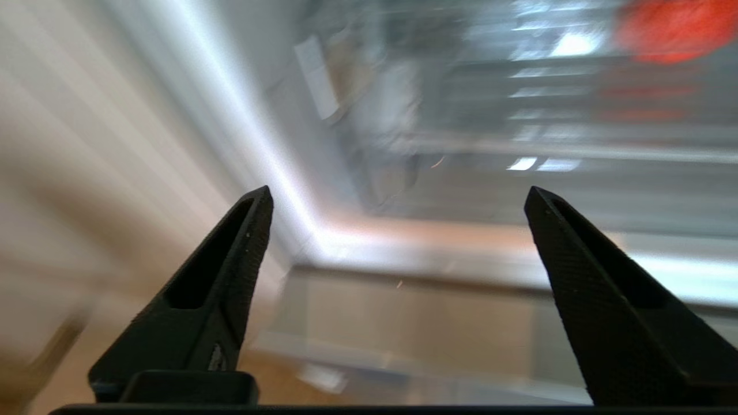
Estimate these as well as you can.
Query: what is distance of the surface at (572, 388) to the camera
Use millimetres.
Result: Roughly 224 millimetres.
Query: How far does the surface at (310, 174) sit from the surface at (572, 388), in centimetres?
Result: About 20.8 centimetres.
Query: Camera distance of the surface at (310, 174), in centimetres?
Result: Close to 23.2 centimetres.
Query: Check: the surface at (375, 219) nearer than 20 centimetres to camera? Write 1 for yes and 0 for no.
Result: 0
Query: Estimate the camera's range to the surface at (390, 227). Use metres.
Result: Roughly 0.253 metres from the viewpoint.
